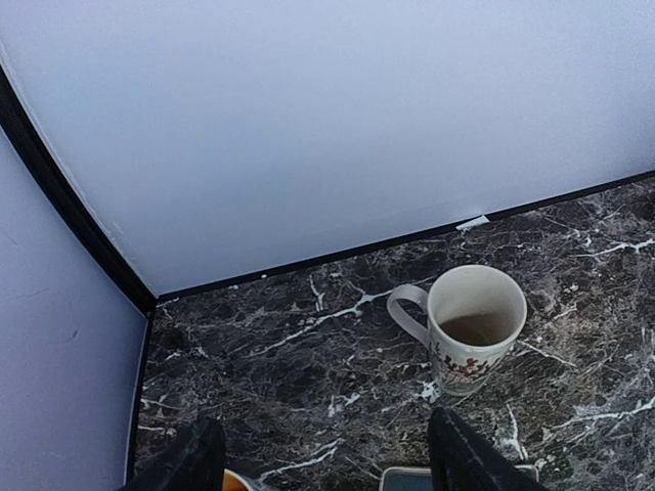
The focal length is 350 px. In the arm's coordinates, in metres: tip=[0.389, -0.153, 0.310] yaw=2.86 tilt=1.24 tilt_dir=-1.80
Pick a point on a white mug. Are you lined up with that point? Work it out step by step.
White mug: at (474, 306)
Where the gripper would land, going straight down: below the image
Gap right in the image ≈ 0.126 m
Gap up in the image ≈ 0.176 m
Image right, in the arm's axes = (cos(yaw), sin(yaw)) = (cos(2.86), sin(2.86)) = (-0.961, 0.278)
Image up, in the arm's axes = (-sin(yaw), cos(yaw)) = (-0.278, -0.961)
Move = gap right × image right + gap up × image up = 0.126 × (-0.961, 0.278) + 0.176 × (-0.278, -0.961) = (-0.170, -0.134) m
Target = tip + move = (0.389, -0.153) + (-0.170, -0.134) = (0.219, -0.287) m
Length of the move = √((-0.170)² + (-0.134)²) = 0.216 m
Lined up (within 0.02 m)? 0.216 ≥ 0.02, so no
